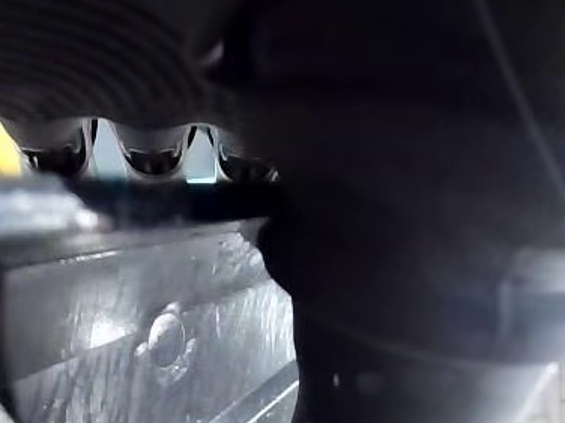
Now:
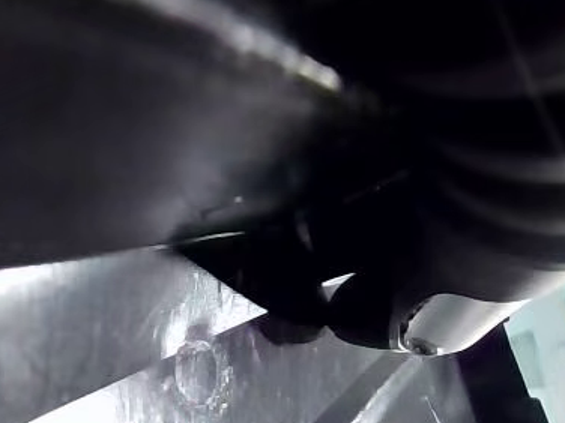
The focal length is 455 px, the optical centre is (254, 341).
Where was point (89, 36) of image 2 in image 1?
on the gripper
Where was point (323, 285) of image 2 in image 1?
out of view
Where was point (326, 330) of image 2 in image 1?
out of view
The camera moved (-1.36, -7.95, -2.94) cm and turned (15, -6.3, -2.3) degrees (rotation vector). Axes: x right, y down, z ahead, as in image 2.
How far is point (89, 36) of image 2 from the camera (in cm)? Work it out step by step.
In image 1: it moves with the camera, so can't triangulate
Depth ≈ 4.0 cm
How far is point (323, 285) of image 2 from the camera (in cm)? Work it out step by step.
In image 1: out of view, so can't triangulate
Depth ≈ 12.2 cm
